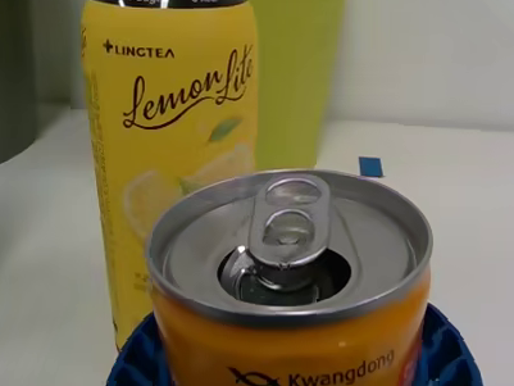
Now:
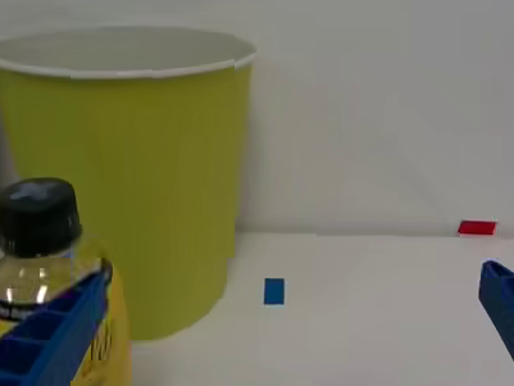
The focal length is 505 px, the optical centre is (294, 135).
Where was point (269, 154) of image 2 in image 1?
[362, 28]
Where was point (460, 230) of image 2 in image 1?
out of view
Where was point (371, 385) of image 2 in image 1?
[499, 251]
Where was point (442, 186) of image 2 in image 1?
out of view
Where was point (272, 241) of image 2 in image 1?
[361, 128]
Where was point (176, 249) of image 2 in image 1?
[275, 88]
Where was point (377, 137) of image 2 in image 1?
[485, 11]
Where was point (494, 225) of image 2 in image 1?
out of view
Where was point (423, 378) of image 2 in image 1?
out of view
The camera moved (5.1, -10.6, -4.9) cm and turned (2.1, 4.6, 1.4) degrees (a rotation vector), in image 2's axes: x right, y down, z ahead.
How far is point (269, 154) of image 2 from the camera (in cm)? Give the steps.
Match in image 1: (362, 28)
Lens distortion: small
Corrected for the turn = (362, 28) rotated by (-2.1, -4.6, -1.4) degrees = (318, 47)
Shift in y = 47 - 154 = -107 px
Pixels from centre = 47 - 135 = -88 px
Depth = (focal length * move down - pixels from centre * move ahead) / shift = (505 * (-10.6) - (-88) * (-4.9)) / (-107) = (-5353 - 431.2) / (-107) = -5784.2 / (-107) = 54.1 cm
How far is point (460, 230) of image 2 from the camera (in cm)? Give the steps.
Match in image 1: out of view, so can't triangulate
Estimated depth: about 59.4 cm
